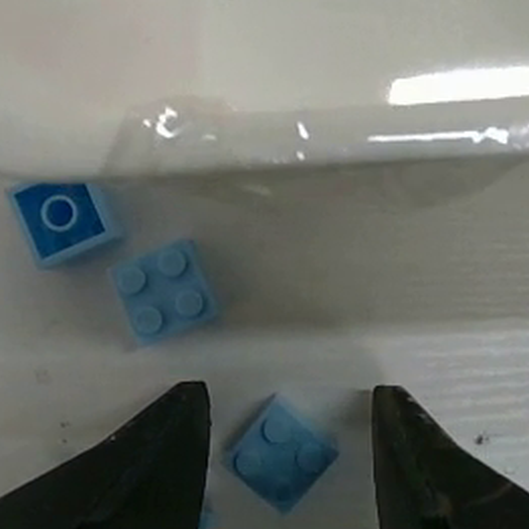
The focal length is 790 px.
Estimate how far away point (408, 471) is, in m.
0.099
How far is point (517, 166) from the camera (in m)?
0.153
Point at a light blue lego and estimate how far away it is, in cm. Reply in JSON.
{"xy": [283, 453], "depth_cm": 15.0}
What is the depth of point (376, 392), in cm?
15.0
